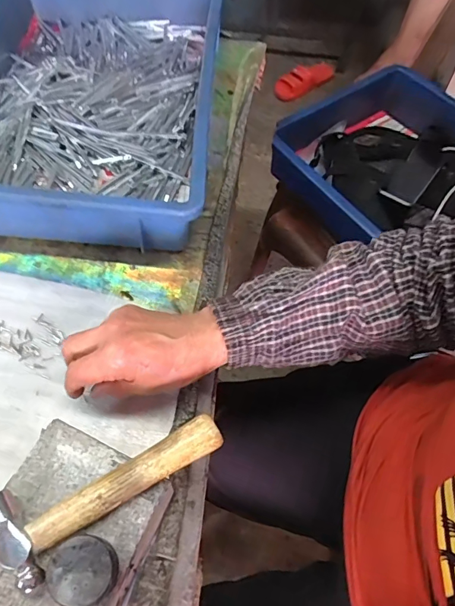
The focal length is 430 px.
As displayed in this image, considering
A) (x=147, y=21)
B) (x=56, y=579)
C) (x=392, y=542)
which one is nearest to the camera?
(x=56, y=579)

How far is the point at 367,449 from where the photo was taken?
36.1cm

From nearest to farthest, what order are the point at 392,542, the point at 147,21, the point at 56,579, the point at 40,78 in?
the point at 56,579
the point at 392,542
the point at 40,78
the point at 147,21

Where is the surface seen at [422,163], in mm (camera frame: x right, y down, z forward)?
(306, -216, 725)

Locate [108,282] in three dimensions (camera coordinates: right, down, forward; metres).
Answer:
(-0.122, -0.018, 0.431)

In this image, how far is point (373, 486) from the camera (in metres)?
0.328

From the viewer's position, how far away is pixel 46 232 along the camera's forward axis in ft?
1.444

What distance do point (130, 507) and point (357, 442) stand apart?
217mm

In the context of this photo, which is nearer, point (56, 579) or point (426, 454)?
point (56, 579)

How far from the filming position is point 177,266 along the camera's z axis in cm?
45.0

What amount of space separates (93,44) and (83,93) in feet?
0.398

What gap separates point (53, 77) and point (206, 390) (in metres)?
0.452

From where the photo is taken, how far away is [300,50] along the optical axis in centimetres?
185.2

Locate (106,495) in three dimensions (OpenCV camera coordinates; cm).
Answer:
(-7.7, 12.2, 25.2)

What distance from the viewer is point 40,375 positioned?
0.372 metres

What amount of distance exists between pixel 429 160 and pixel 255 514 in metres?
0.603

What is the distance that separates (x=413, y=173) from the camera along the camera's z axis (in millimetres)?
716

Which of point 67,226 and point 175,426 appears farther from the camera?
point 67,226

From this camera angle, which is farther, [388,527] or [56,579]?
[388,527]

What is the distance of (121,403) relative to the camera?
0.360 metres

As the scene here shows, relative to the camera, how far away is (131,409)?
14.11 inches

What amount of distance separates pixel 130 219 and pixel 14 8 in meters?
0.429

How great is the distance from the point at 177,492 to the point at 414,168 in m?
0.636
